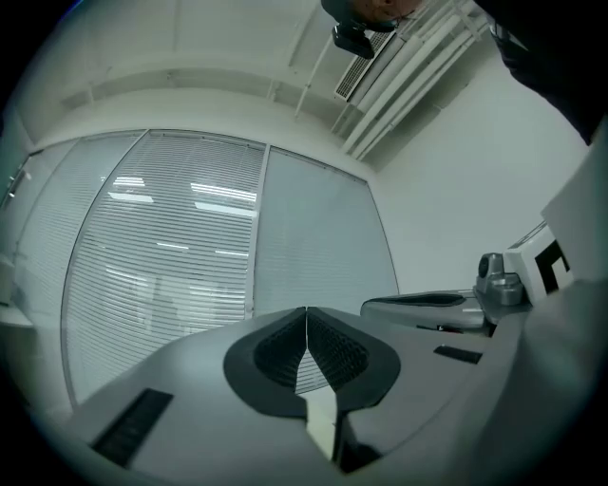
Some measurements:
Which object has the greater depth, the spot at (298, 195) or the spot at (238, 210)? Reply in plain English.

The spot at (298, 195) is deeper.

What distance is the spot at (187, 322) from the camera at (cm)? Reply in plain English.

I'd say 46.7 centimetres.

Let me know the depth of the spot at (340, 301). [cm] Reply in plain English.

That's 81.5 centimetres.

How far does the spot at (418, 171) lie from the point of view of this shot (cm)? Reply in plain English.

113.4 centimetres or so.

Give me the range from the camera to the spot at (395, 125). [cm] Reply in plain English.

Around 115.4 centimetres.

